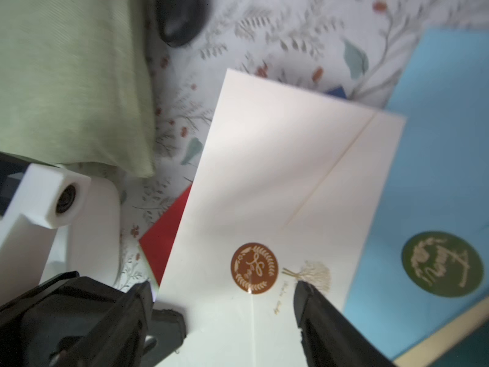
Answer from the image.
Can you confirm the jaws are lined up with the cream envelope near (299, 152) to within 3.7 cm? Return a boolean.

False

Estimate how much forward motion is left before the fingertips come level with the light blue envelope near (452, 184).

3.4 cm.

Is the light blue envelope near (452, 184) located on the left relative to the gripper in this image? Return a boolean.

False

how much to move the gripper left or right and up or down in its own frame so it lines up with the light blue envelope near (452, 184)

Right by 12.1 cm / up by 3.7 cm.

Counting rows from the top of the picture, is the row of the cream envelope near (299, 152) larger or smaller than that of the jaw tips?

Smaller.

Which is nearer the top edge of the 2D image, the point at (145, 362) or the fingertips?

The fingertips.

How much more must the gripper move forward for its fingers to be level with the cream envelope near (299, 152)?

4.9 cm.

